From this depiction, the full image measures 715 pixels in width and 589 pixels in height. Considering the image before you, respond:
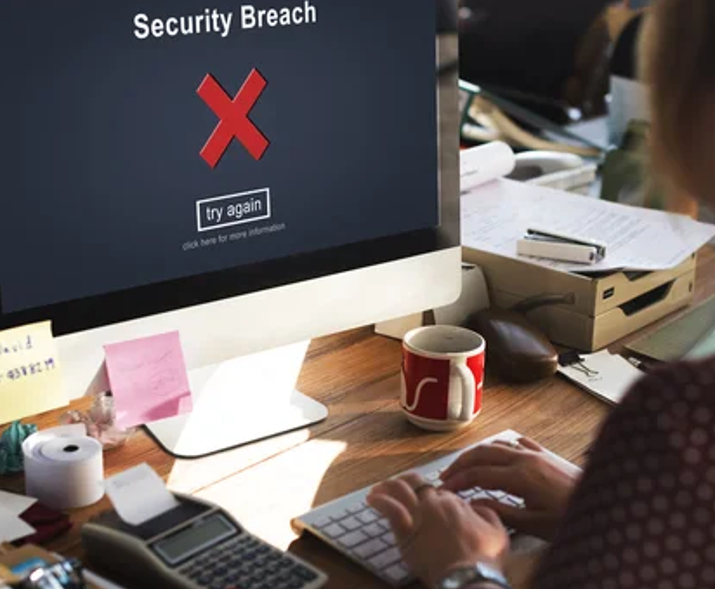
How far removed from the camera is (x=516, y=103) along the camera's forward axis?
2697 mm

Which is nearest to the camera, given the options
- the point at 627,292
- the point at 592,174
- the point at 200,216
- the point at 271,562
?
the point at 271,562

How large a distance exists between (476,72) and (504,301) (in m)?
2.37

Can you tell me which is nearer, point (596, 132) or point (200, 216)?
point (200, 216)

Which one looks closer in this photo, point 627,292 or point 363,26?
point 363,26

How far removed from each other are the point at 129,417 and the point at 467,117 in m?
1.18

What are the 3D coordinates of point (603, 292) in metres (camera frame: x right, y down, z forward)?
(0.30, 0.00, 1.53)

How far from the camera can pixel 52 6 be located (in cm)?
112

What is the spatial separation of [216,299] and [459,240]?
12.4 inches

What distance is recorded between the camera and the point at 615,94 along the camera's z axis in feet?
7.11

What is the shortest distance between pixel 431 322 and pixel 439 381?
0.21 meters

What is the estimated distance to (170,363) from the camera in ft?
4.16

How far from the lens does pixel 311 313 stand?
1.36 meters

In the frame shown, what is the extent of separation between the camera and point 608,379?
4.78 ft

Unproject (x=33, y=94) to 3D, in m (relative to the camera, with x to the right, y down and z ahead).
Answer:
(-0.29, -0.18, 1.13)

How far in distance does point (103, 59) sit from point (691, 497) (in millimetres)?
686

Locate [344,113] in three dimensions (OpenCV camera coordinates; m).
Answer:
(-0.01, -0.19, 1.32)

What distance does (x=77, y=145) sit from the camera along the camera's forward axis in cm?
117

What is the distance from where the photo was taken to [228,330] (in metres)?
1.31

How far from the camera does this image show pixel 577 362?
1.51 m

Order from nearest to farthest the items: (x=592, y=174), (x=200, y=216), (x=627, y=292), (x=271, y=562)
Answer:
(x=271, y=562)
(x=200, y=216)
(x=627, y=292)
(x=592, y=174)

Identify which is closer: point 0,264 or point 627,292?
point 0,264

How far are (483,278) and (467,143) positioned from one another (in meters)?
0.67
